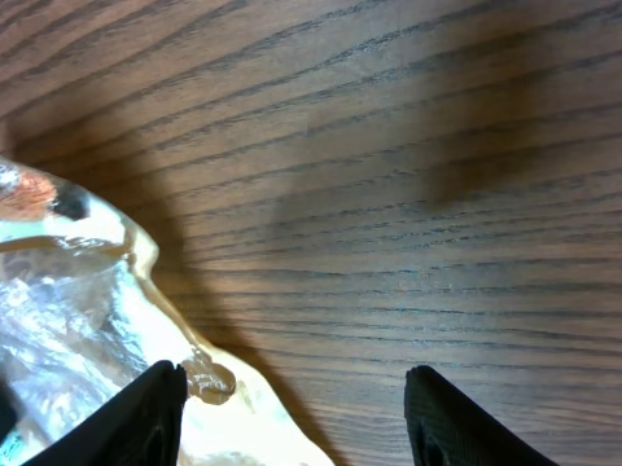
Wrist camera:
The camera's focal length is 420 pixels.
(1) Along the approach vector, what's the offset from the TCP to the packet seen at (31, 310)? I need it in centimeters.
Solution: 5.4 centimeters.
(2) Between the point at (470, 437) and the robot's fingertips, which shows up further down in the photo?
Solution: The point at (470, 437).
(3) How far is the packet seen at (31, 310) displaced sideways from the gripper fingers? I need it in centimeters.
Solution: Left by 9.9 centimeters.
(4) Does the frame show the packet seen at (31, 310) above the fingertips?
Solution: Yes.
